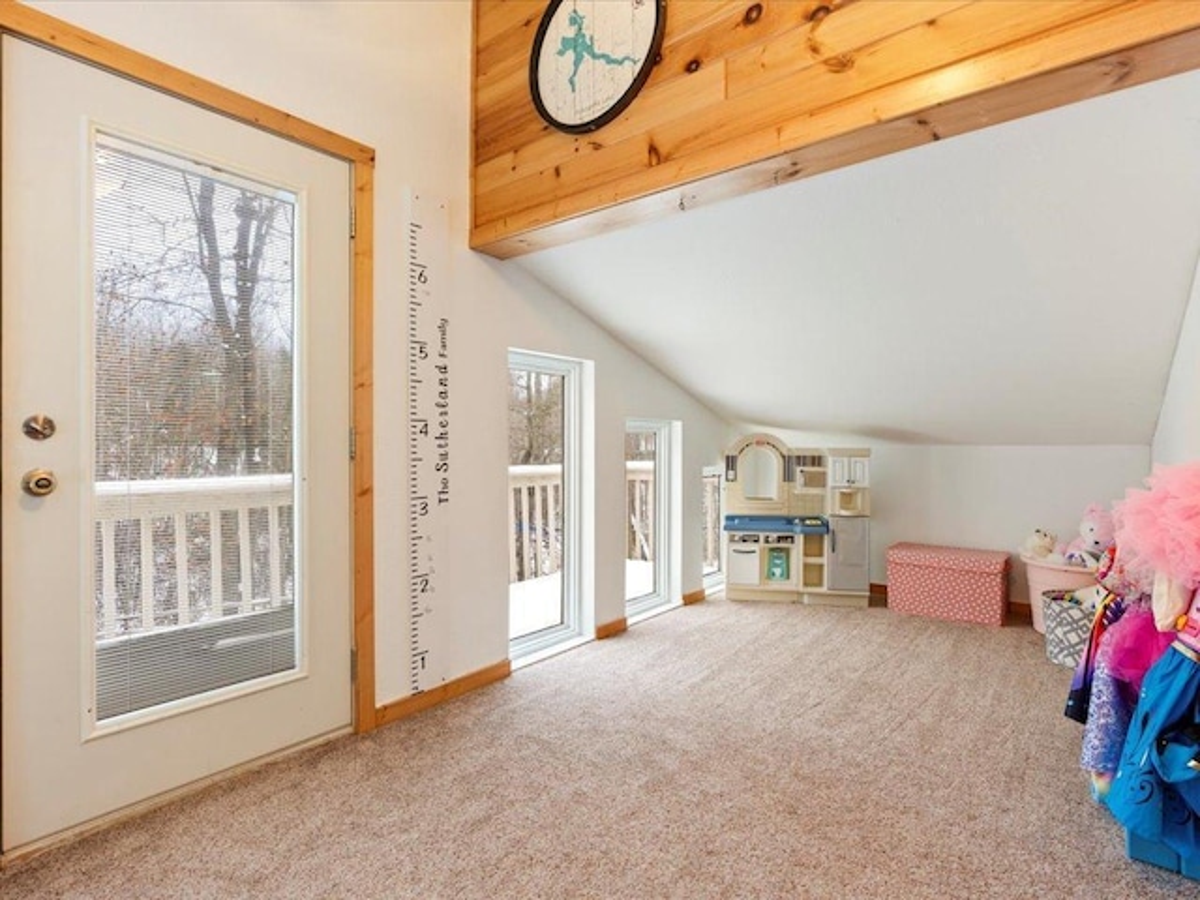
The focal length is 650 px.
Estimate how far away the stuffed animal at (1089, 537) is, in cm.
320.1
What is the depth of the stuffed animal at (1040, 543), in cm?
341.2
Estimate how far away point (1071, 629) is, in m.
2.859
